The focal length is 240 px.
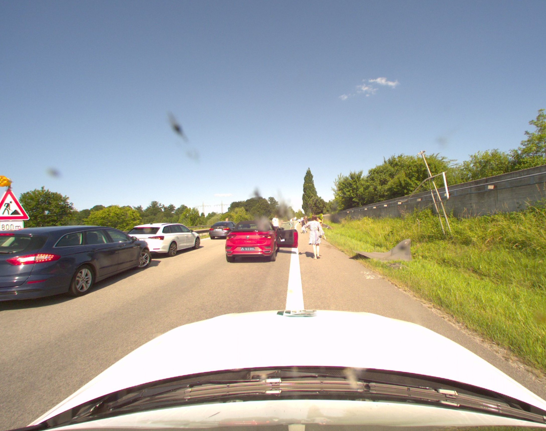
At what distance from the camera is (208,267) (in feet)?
26.2

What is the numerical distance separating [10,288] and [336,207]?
150 feet

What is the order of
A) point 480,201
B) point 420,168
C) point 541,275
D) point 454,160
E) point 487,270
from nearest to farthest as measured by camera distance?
point 541,275 < point 487,270 < point 480,201 < point 420,168 < point 454,160

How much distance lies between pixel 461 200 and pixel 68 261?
1328 centimetres

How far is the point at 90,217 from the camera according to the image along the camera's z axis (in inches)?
1688

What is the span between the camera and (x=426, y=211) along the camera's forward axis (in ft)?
37.5

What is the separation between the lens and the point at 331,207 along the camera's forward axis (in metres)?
52.8

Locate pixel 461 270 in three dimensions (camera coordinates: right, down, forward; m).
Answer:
(5.41, 1.55, 6.47)

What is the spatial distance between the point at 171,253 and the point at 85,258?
517cm

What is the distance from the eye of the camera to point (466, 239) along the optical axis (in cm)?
777

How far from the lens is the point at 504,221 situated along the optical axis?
7.00 metres

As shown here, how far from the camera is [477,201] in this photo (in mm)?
9059

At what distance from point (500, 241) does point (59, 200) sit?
44.7m

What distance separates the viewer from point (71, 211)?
36.0 metres

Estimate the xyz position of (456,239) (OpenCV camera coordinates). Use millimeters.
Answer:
(6754, 869, 8357)

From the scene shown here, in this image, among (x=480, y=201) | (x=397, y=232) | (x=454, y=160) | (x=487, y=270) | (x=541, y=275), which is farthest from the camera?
(x=454, y=160)

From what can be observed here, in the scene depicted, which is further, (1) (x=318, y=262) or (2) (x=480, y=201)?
(2) (x=480, y=201)

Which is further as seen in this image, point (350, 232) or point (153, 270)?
point (350, 232)

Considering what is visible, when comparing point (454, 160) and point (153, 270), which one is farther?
point (454, 160)

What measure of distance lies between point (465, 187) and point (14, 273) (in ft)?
43.7

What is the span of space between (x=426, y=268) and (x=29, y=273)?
8.80 meters

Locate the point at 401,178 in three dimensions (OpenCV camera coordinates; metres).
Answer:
(9.59, -2.66, 17.27)

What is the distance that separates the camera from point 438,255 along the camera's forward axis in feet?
26.2
